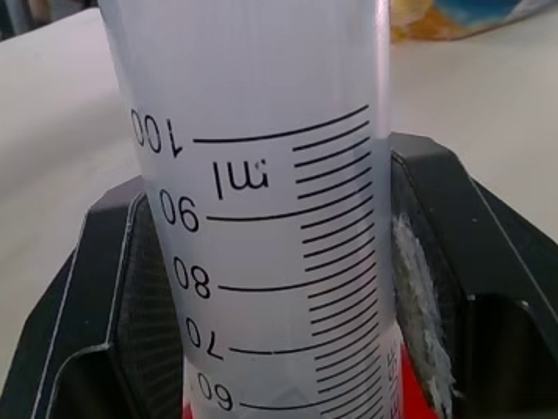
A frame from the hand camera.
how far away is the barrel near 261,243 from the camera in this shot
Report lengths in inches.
Close to 2.9 inches.
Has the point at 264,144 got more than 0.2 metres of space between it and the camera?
no
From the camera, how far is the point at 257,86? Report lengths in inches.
The point at 257,86 sits about 2.6 inches away.
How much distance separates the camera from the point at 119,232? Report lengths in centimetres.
The camera is 7.4 centimetres from the point at 119,232.
